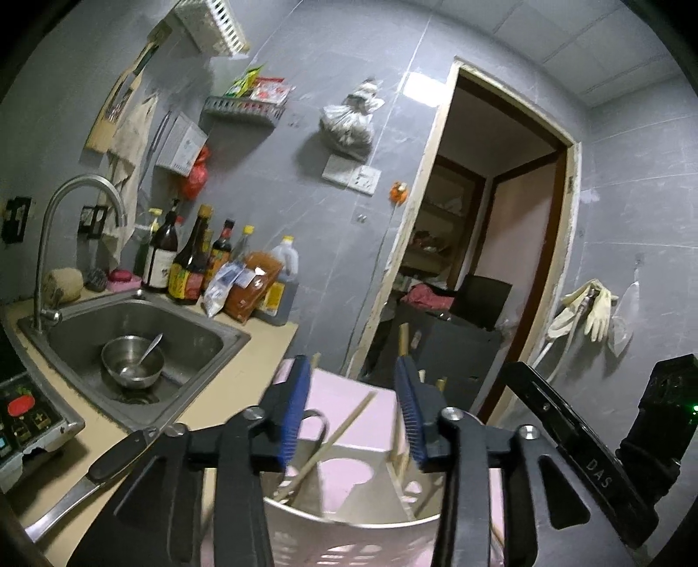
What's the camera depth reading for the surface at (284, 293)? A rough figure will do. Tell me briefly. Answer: Maybe 0.73 m.
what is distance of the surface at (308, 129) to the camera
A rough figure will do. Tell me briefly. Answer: Maybe 0.76 m.
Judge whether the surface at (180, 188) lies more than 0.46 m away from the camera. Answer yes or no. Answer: yes
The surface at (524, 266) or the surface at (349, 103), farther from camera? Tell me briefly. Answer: The surface at (524, 266), it's more distant.
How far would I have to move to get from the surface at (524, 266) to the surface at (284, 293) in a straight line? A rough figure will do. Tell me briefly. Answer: My estimate is 1.35 m.
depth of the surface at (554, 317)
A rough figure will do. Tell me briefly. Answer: It's about 0.89 m away.
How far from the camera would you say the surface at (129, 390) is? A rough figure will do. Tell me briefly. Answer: I'd say 0.40 m.
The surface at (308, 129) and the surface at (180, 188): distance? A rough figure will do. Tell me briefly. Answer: Around 0.46 m, point to point.
